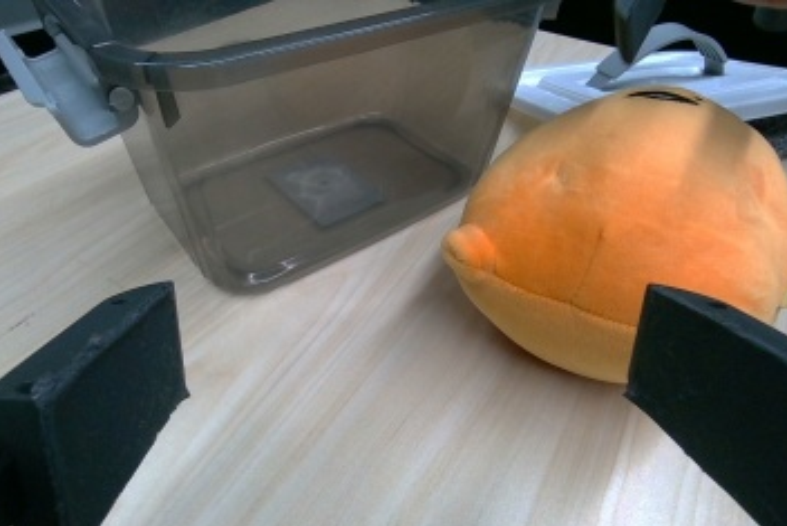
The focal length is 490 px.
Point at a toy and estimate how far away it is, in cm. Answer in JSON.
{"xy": [629, 224], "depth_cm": 16.1}
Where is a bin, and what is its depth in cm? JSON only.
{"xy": [316, 168], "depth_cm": 22.1}
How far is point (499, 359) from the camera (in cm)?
22.7
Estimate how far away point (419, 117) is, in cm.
23.9
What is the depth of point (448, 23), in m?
0.202
